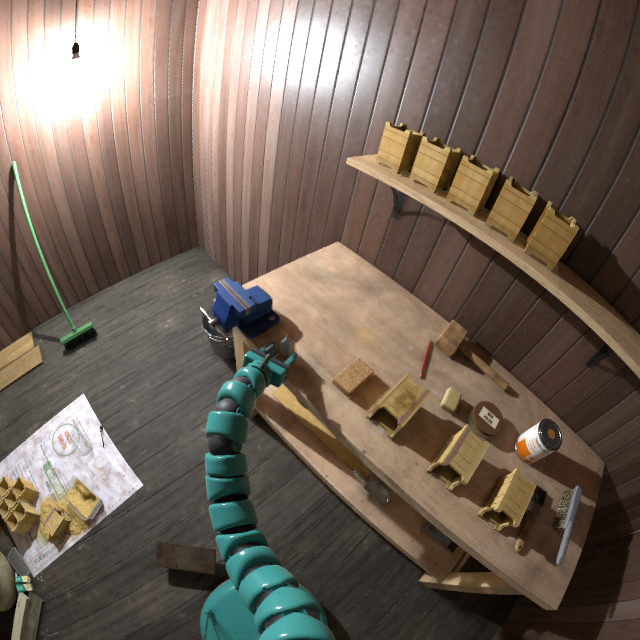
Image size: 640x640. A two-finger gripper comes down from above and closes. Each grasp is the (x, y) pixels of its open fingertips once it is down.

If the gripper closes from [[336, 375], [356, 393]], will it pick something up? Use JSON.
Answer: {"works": true}

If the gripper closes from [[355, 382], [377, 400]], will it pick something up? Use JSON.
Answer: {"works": false, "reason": "finger_hits_object"}

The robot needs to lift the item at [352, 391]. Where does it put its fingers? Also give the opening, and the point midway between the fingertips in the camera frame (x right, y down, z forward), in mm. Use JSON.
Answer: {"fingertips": [[342, 368], [363, 388]], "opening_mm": 87, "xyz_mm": [93, 166, 852]}

